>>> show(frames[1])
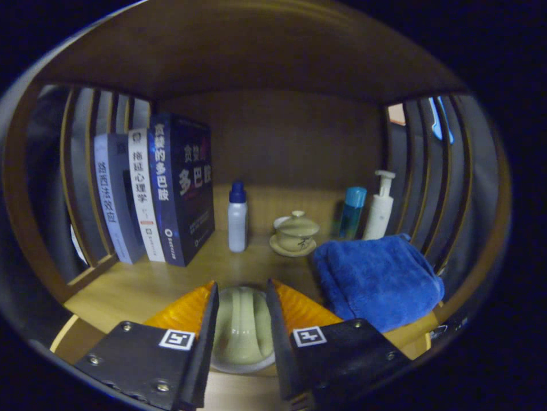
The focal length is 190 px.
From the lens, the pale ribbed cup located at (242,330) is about 4.7 inches away.
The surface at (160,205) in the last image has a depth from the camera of 9.3 inches.
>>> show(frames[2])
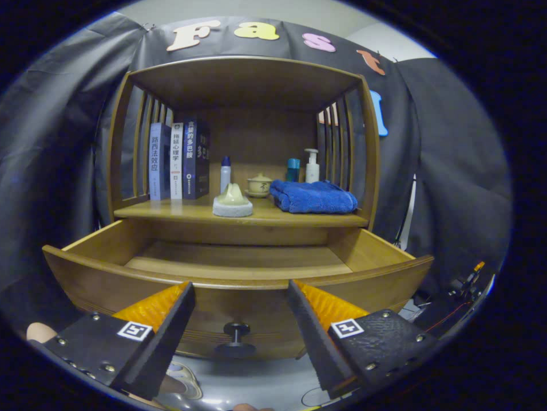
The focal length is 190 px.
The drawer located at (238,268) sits 14.3 inches from the camera.
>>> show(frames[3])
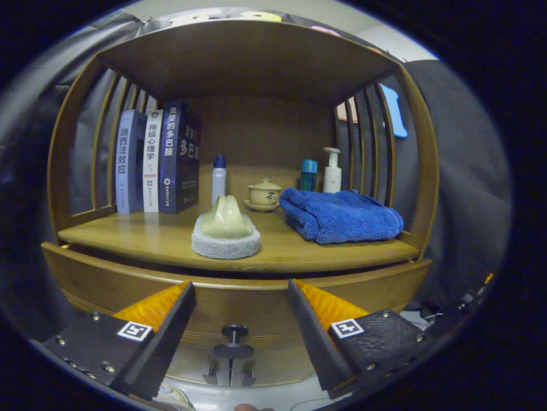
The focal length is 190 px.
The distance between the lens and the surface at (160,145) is 12.3 inches.
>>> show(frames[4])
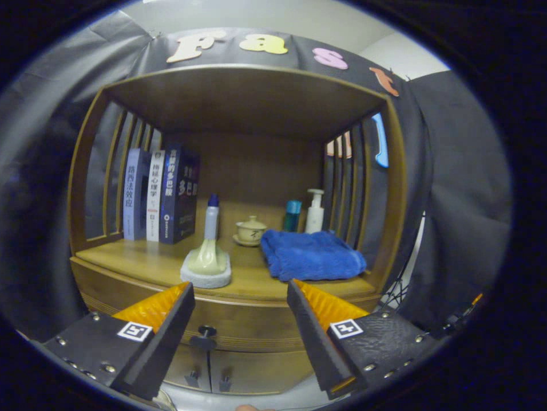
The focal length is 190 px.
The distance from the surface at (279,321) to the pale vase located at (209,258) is 5.8 inches.
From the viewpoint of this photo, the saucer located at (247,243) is 18.1 inches away.
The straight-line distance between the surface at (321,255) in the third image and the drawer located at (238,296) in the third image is 4.2 inches.
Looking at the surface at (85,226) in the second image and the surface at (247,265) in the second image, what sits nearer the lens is the surface at (247,265) in the second image.
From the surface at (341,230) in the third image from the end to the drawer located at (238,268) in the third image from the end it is 10.5 inches.
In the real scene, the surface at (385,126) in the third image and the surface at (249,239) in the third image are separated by 13.7 inches, point to point.
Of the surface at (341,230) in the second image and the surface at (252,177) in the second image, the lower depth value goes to the surface at (341,230) in the second image.
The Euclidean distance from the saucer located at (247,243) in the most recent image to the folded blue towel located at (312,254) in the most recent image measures 8.3 inches.
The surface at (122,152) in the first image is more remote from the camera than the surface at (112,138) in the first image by 1.1 inches.
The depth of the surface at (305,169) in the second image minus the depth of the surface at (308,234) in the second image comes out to 7.8 inches.
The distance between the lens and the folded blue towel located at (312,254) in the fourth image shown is 11.6 inches.
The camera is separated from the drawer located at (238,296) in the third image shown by 5.2 inches.
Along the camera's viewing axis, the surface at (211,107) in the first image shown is 13.4 inches out.
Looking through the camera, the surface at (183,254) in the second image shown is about 15.4 inches away.
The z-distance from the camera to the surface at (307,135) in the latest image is 20.9 inches.
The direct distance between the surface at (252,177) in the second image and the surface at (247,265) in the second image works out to 15.6 inches.
